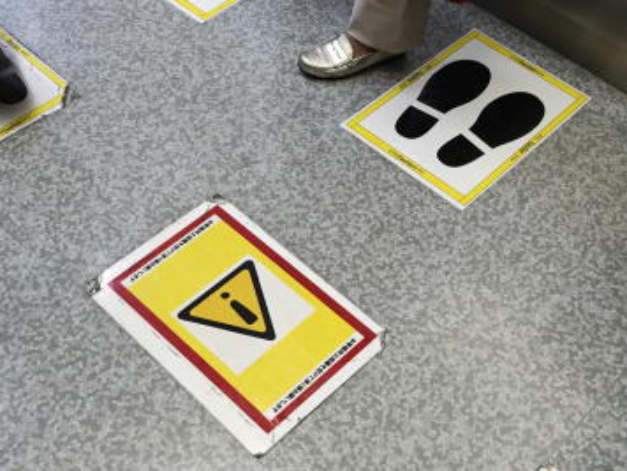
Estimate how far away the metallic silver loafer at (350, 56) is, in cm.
162.8
